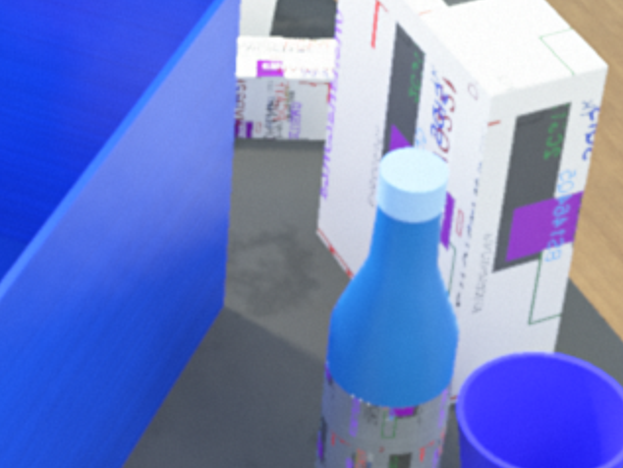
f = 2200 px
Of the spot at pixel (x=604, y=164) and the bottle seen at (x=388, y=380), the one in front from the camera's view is the bottle seen at (x=388, y=380).
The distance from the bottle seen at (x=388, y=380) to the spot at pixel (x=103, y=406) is 6 in.
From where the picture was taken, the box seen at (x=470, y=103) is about 42 in away.
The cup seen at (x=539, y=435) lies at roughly 44 in from the camera.
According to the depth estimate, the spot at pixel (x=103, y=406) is 42 in from the camera.
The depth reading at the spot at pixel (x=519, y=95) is 42 in.
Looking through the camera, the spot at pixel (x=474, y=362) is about 46 in away.
